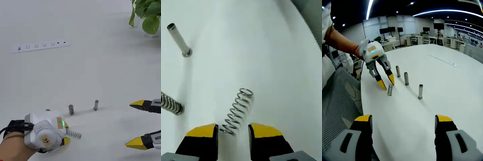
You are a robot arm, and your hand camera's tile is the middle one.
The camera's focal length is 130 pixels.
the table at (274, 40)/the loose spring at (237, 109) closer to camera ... loose spring
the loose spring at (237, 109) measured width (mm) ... 19
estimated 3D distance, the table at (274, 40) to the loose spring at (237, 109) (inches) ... 4
